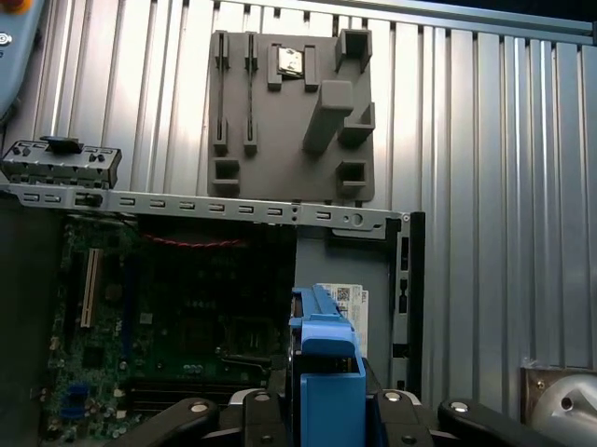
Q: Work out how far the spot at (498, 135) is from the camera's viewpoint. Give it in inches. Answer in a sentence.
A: The spot at (498, 135) lies at roughly 19.9 inches from the camera.
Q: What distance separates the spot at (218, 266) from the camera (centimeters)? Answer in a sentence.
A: In camera coordinates, the spot at (218, 266) has a depth of 42.4 centimeters.
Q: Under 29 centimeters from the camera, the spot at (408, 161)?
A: no
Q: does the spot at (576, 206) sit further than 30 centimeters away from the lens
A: yes
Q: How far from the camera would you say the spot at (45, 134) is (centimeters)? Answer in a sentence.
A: From the lens, the spot at (45, 134) is about 44.3 centimeters away.
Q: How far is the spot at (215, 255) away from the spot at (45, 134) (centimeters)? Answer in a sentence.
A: The estimated distance from the spot at (45, 134) to the spot at (215, 255) is 25.8 centimeters.
